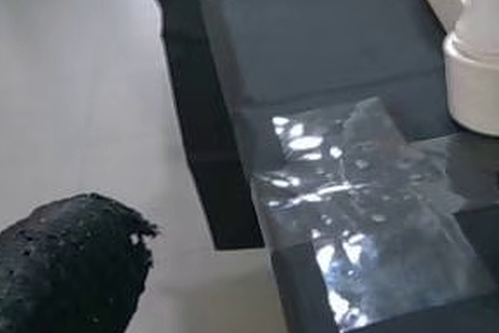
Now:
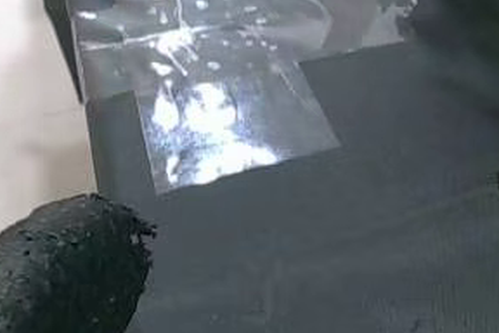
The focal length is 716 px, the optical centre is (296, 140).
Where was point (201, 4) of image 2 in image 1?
[361, 163]
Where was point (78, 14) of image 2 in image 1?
[255, 175]
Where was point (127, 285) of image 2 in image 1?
on the gripper
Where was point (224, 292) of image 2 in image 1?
out of view
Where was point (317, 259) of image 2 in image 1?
out of view
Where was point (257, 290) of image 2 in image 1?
out of view
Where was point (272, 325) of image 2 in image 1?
out of view
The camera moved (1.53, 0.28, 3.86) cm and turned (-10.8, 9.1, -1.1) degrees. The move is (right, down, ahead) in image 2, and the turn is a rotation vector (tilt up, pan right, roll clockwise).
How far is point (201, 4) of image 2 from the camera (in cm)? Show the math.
In image 1: (361, 163)
Lens distortion: small
With the camera's turn undone = (361, 163) rotated by (10.8, -9.1, 1.1) degrees = (248, 27)
Disparity in x = 248 - 201 = 47 px
Pixels from centre = 248 - 296 = -48 px
Depth = (focal length * move right - pixels from centre * move ahead) / disparity = (716 * 1.53 - (-48) * 3.86) / 47 = (1095.48 - (-185.28)) / 47 = 1280.76 / 47 = 27.3 cm
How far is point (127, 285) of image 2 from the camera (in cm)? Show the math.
In image 1: it moves with the camera, so can't triangulate
Depth by eye ~ 10.0 cm
